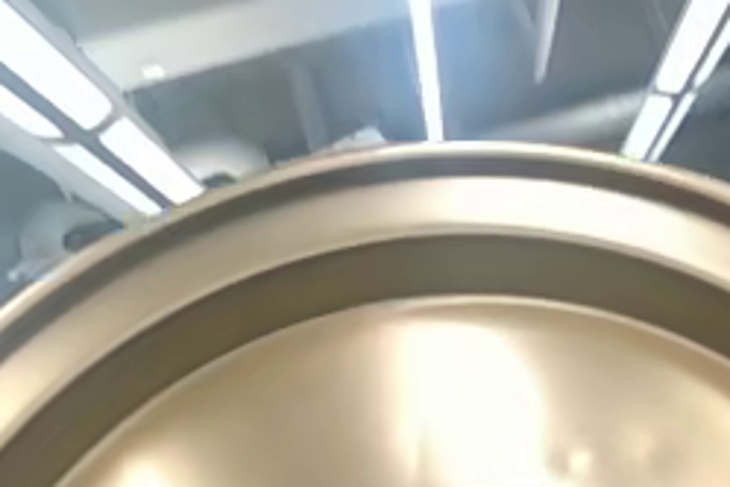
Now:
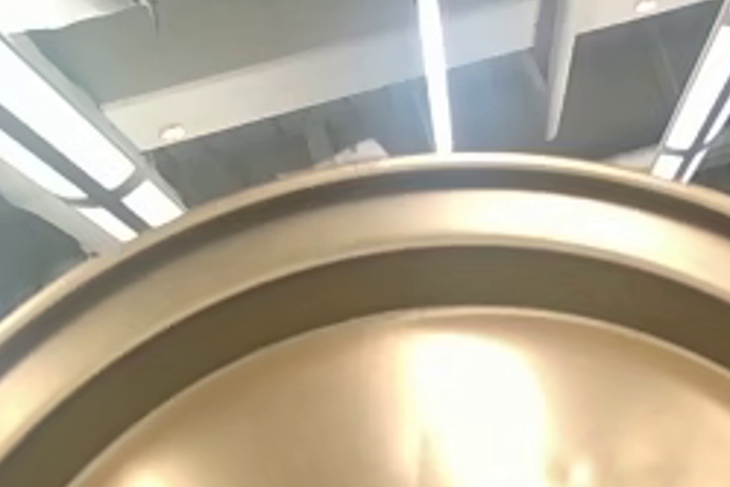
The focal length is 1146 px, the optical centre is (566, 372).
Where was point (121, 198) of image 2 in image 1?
[98, 136]
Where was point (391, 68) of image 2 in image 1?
[375, 6]
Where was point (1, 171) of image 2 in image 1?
out of view
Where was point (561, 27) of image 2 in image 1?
out of view
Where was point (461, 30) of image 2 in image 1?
out of view
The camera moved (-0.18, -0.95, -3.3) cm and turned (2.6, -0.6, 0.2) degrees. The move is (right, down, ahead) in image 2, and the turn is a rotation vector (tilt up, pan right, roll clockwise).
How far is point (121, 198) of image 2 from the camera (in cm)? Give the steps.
Match in image 1: (98, 136)
Lens distortion: small
Without the rotation = (98, 136) rotated by (-2.6, 0.6, -0.2) degrees = (115, 192)
Disparity in x = 115 - 121 = -6 px, too small to triangulate
Depth ≈ 323.8 cm
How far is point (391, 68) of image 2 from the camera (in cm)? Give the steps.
Match in image 1: (375, 6)
Lens distortion: small
Without the rotation = (375, 6) rotated by (-2.6, 0.6, -0.2) degrees = (389, 64)
Disparity in y = 64 - 68 = -4 px, too small to triangulate
Depth ≈ 419.5 cm
